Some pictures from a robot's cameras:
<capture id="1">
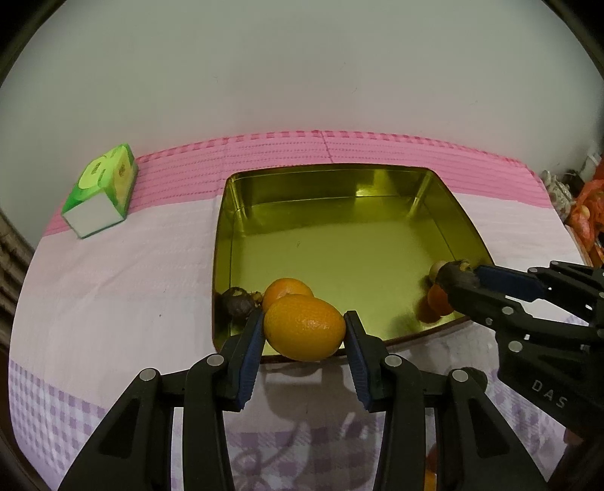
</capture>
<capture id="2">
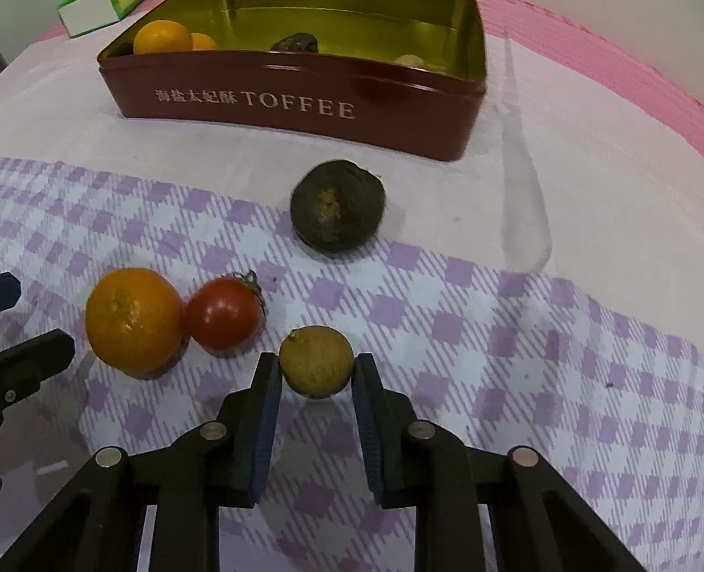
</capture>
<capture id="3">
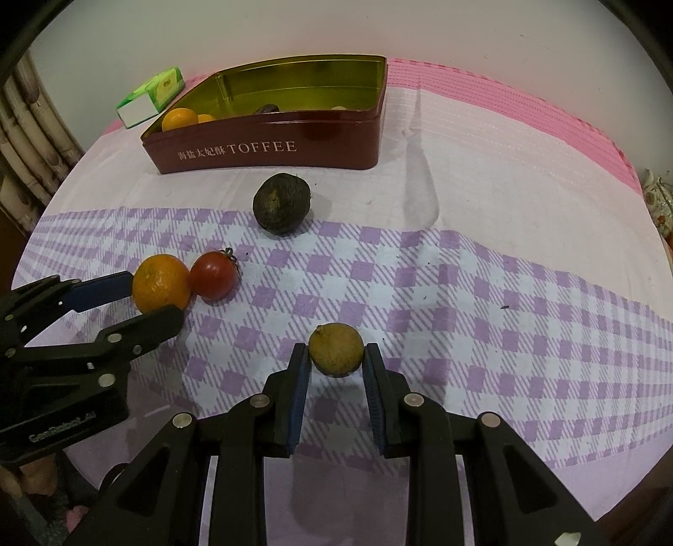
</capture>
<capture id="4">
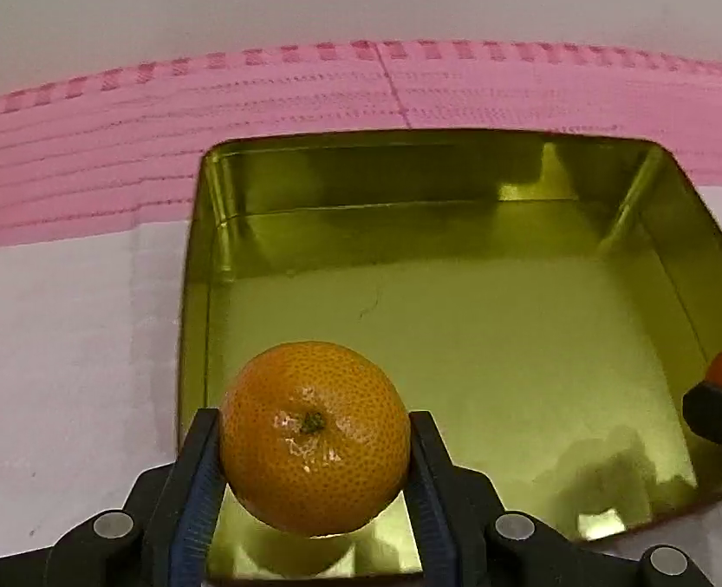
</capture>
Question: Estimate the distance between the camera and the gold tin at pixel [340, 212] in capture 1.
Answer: 25.6 cm

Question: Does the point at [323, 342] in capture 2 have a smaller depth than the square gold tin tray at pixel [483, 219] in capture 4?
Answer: Yep

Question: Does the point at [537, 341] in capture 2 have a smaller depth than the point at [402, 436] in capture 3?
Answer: Nope

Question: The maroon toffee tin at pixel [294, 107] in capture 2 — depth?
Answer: 16.2 cm

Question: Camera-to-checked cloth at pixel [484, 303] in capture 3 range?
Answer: 13.2 cm

